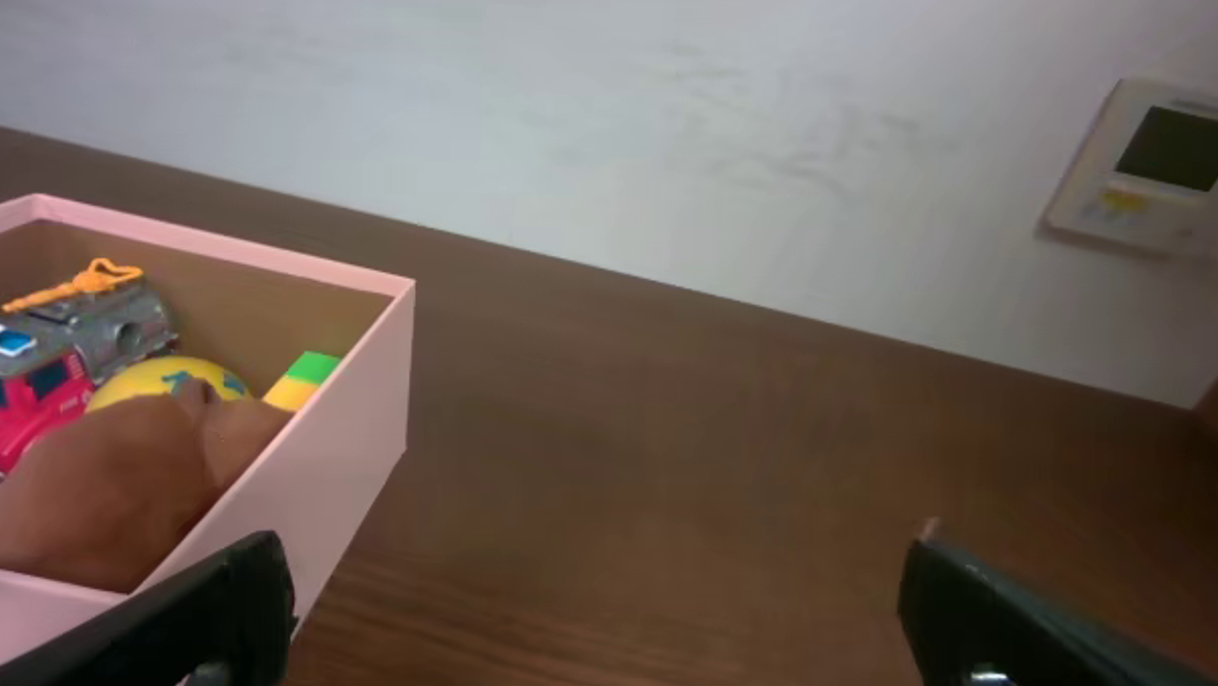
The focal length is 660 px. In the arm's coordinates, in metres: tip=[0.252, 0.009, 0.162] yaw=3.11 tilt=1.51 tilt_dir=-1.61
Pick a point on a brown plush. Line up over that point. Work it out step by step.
Brown plush: at (111, 489)
Where the gripper would land: below the image
Gap right in the image ≈ -0.137 m
Gap up in the image ≈ 0.083 m
Image right, in the arm's axes = (cos(yaw), sin(yaw)) = (cos(3.11), sin(3.11)) = (-1.000, 0.032)
Image up, in the arm's axes = (-sin(yaw), cos(yaw)) = (-0.032, -1.000)
Move = gap right · image right + gap up · image up = -0.137 · (-1.000, 0.032) + 0.083 · (-0.032, -1.000) = (0.134, -0.087) m
Goal = tip + move = (0.252, 0.009) + (0.134, -0.087) = (0.386, -0.078) m
Length of the move = √(0.134² + (-0.087)²) = 0.160 m
Already lined up (within 0.02 m)? 0.160 ≥ 0.02, so no
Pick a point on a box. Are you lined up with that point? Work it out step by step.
Box: at (269, 303)
Where the gripper would land: below the image
Gap right in the image ≈ -0.152 m
Gap up in the image ≈ 0.221 m
Image right, in the arm's axes = (cos(yaw), sin(yaw)) = (cos(3.11), sin(3.11)) = (-1.000, 0.032)
Image up, in the arm's axes = (-sin(yaw), cos(yaw)) = (-0.032, -1.000)
Move = gap right · image right + gap up · image up = -0.152 · (-1.000, 0.032) + 0.221 · (-0.032, -1.000) = (0.145, -0.226) m
Goal = tip + move = (0.252, 0.009) + (0.145, -0.226) = (0.397, -0.217) m
Length of the move = √(0.145² + (-0.226)²) = 0.269 m
Lined up (within 0.02 m)? 0.269 ≥ 0.02, so no
